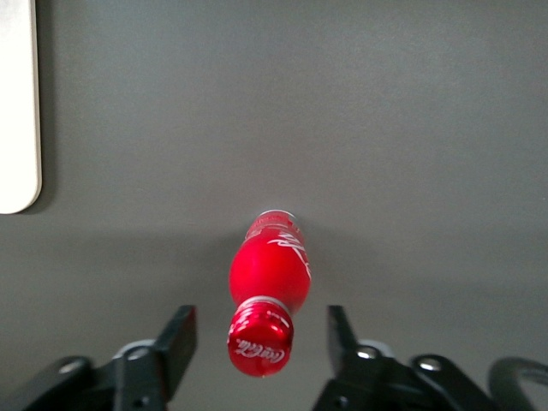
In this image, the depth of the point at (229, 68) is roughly 29 cm.
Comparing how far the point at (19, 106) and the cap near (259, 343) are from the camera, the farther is the point at (19, 106).
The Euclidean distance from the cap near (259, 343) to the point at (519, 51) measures 33 cm.
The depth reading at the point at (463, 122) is 29 cm.
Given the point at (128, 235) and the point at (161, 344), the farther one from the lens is the point at (128, 235).
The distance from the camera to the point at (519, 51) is 28 cm.
